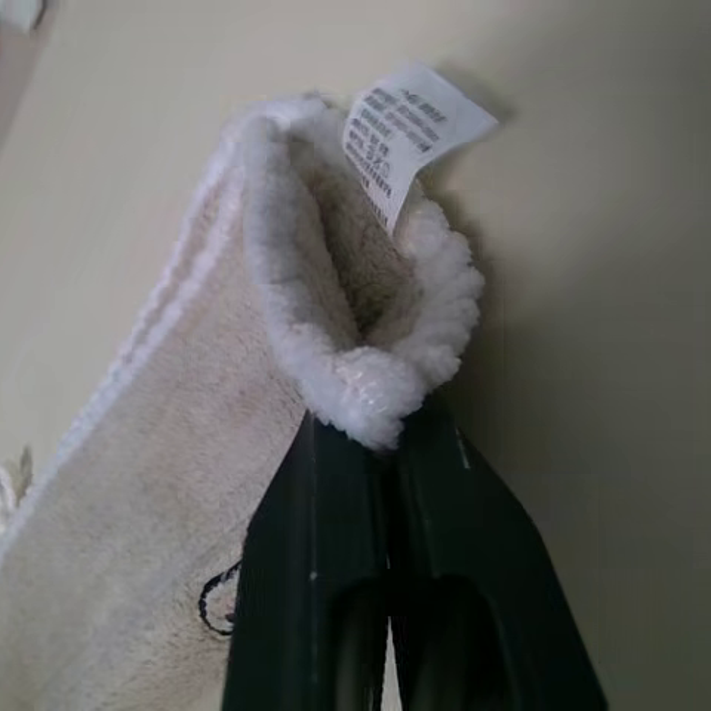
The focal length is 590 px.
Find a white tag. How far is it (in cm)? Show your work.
Pixel: (411, 131)
Opposite edges: (359, 179), (453, 85)
Apparent span = √((453 − 359)² + (179 − 85)²) = 133 px
Real span ≈ 2.2 cm
Depth = focal length × real span ÷ apparent span = 590 × 2.2 ÷ 133 = 9.8 cm
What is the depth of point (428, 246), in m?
0.096
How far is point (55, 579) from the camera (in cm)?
18.6
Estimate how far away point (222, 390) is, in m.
0.126
